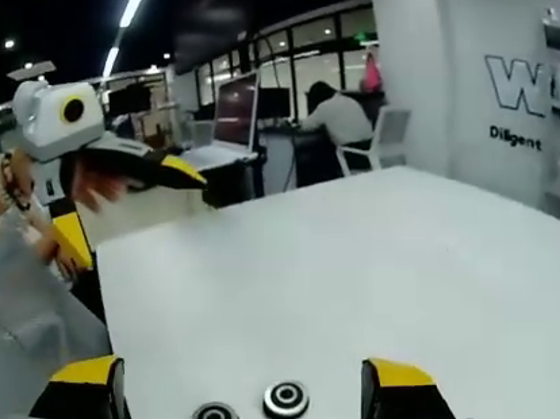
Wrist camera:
The range from the camera to the spot at x=42, y=139 is 0.172 m.
Of the spot at x=342, y=287 and the spot at x=371, y=62, the one in front from the camera's view is the spot at x=342, y=287.
The spot at x=356, y=249 is at a depth of 0.528 m.
The spot at x=470, y=135 lies at roughly 1.694 m from the camera.
The estimated depth of the spot at x=248, y=412 from the camera is 0.224 m.
From the lens, the spot at x=130, y=408 is about 0.209 m away.
distance from the spot at x=356, y=249 to the spot at x=248, y=412 is roughly 0.369 m
The actual distance between the spot at x=342, y=287 and the spot at x=371, y=62 is close to 2.409 m.
